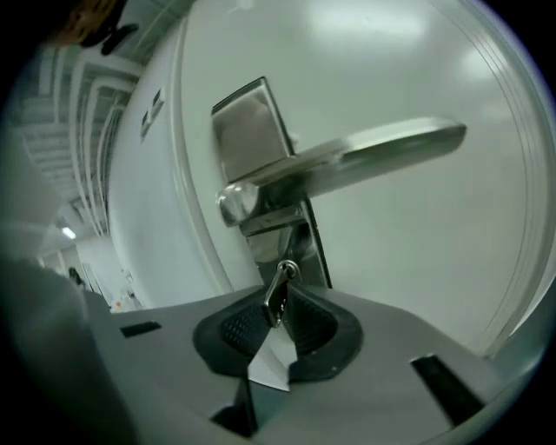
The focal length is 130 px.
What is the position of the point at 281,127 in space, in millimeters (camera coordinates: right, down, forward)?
(3, -84, 105)

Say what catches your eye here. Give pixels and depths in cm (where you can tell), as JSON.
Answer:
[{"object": "dark metal plate", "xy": [307, 247], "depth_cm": 11.7}, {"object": "silver lever handle", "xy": [373, 155]}, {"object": "key", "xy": [276, 292]}, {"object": "door", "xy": [434, 260]}]

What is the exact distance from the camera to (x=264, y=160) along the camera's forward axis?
0.110 metres

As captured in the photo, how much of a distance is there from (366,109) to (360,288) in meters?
0.178

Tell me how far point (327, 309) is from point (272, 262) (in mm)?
80

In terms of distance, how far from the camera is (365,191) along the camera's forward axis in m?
0.102

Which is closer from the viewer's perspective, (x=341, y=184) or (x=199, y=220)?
(x=341, y=184)

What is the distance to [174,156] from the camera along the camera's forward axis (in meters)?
0.221

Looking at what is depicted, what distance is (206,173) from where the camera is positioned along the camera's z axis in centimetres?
14.0

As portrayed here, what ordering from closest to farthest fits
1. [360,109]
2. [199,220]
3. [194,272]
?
[360,109] → [199,220] → [194,272]

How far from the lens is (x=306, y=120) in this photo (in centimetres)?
10.2

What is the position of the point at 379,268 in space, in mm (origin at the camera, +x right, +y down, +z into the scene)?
(100, 49, 109)

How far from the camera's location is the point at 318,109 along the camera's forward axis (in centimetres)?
9.8

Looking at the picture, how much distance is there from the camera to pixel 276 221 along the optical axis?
4.68 inches

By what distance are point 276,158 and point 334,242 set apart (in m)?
0.092

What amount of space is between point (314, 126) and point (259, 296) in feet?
0.487

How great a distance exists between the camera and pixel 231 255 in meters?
0.150

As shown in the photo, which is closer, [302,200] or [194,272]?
[302,200]
